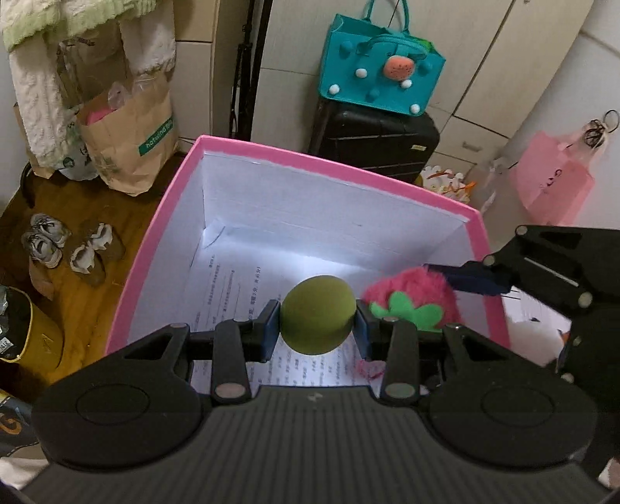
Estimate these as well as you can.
1. Does the surface at (460, 337) lie farther from the camera than the surface at (433, 26)? Return a boolean.
False
2. is the surface at (446, 338) closer than 7 in to the camera
Return a boolean.
True
3. Which is farther away in this picture, the surface at (215, 15) or the surface at (128, 235)?
The surface at (128, 235)
